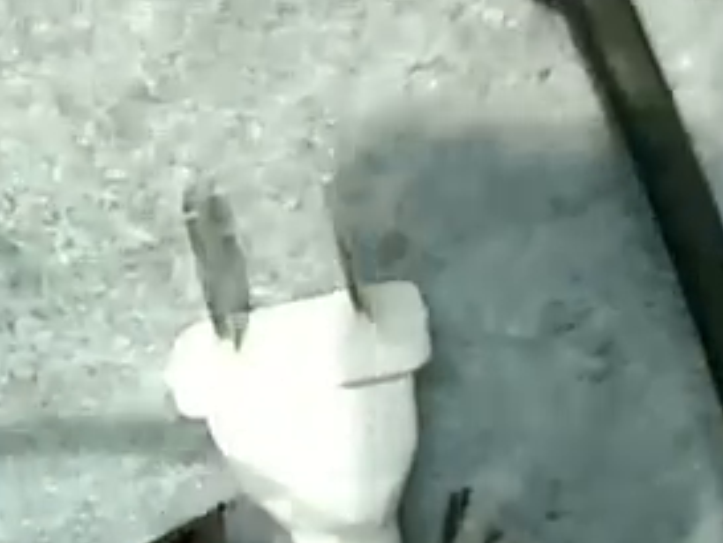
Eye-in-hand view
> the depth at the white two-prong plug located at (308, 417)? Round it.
Approximately 4 in
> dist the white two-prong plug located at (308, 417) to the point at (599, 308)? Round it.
Approximately 1 in
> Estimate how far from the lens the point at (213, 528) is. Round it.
Approximately 5 in
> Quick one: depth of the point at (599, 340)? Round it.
Approximately 5 in
